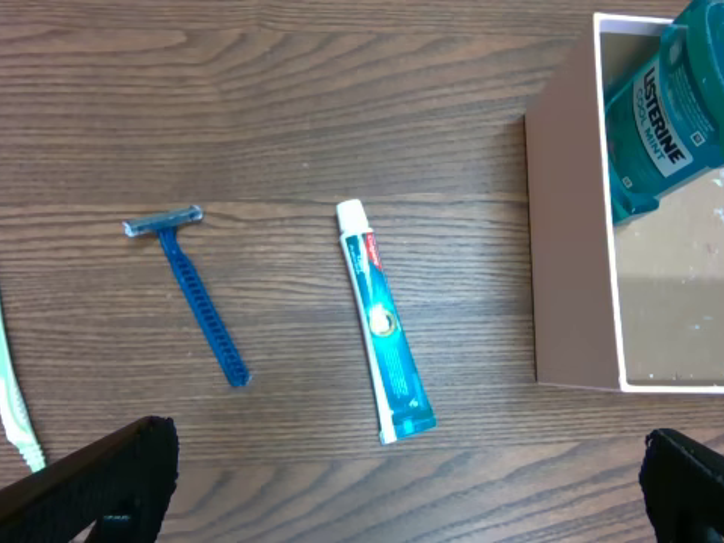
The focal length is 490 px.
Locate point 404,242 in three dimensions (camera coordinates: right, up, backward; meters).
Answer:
(0.028, 0.019, -0.313)

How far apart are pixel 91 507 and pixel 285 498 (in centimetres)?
22.7

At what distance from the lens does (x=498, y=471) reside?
0.940ft

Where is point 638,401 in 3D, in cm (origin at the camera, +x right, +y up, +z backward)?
(17.6, -8.3, -29.5)

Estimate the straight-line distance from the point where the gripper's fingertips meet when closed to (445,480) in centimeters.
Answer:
21.4

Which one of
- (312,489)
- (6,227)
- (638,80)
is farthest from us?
(6,227)

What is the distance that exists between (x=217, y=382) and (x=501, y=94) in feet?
0.869

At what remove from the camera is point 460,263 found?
0.311 meters

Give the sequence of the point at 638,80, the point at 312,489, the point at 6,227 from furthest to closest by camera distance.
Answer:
1. the point at 6,227
2. the point at 312,489
3. the point at 638,80

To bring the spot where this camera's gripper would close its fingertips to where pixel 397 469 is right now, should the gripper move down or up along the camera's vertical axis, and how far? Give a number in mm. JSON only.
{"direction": "down", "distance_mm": 82}

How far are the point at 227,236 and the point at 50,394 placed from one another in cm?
13.2

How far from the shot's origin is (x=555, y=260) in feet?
0.883

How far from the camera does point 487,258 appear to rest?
1.023ft

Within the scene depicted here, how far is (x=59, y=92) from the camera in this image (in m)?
0.328

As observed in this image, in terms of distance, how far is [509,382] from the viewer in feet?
0.973

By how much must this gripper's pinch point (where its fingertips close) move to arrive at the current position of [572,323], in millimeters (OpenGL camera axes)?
(102, 7, -152)

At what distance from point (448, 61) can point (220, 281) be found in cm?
21.4

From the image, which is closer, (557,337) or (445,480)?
(557,337)

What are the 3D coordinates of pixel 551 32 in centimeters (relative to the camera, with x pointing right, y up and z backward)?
(13.9, 17.5, -34.5)

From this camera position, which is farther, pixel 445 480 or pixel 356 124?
pixel 356 124

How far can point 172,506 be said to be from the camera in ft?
0.921

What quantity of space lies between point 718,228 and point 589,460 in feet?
0.606

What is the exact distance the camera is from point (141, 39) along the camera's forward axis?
0.336m

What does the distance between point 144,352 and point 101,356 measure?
0.92 inches

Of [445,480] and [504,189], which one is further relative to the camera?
[504,189]

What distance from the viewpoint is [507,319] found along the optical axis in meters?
0.304

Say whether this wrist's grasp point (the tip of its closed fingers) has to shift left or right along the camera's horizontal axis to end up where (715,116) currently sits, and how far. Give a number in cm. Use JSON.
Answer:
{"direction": "right", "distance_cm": 14.6}
